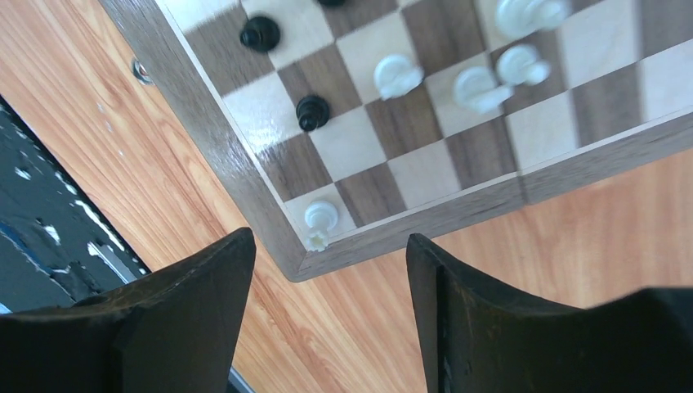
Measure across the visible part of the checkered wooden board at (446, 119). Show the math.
True size ≈ 20.7 cm
Endpoints: (233, 119), (670, 119)
Apparent size = 670 - 233 = 437 px
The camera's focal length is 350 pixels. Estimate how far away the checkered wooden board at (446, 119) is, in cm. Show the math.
Distance = focal length · true size / apparent size = 350 · 20.7 / 437 = 16.6 cm
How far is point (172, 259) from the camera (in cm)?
24.3
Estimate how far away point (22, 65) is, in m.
0.185
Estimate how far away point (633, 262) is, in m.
0.232
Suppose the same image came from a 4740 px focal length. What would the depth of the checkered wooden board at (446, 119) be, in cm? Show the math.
Distance = focal length · true size / apparent size = 4740 · 20.7 / 437 = 224.5 cm
